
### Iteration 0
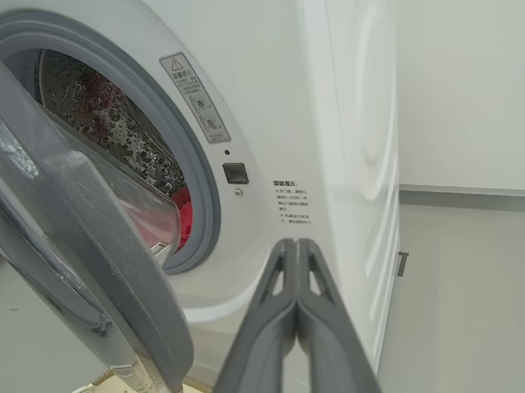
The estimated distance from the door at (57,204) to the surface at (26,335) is 84.2 cm.
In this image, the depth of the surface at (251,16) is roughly 23.4 cm.

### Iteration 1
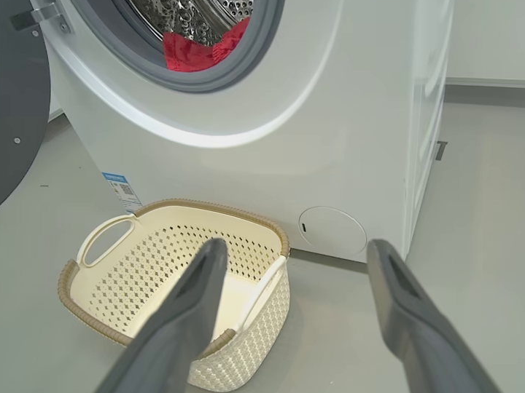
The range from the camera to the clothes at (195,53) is 50.0 cm.
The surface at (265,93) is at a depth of 43.2 cm.
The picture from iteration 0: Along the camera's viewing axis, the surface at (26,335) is 82.7 cm out.
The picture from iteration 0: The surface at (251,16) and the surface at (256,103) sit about 5.6 cm from each other.
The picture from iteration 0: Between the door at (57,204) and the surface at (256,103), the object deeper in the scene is the surface at (256,103).
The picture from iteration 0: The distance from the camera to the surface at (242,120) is 27.5 cm.
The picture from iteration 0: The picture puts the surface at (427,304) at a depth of 65.6 cm.
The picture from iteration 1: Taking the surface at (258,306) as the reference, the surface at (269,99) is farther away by 5.7 cm.
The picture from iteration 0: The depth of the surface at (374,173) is 45.5 cm.
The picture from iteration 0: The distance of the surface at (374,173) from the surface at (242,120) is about 24.0 cm.
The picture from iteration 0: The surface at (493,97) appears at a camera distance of 68.8 cm.
